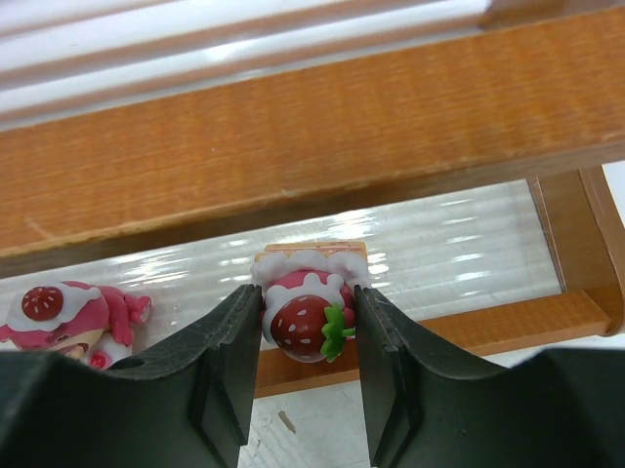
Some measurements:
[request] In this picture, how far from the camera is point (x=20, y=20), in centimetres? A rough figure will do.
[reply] 21
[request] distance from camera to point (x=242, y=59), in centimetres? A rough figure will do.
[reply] 23
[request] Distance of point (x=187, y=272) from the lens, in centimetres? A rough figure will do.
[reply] 21
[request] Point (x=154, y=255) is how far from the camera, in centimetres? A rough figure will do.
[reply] 21
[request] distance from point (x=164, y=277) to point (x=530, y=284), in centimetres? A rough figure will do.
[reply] 19
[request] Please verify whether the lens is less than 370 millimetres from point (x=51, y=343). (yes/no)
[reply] yes
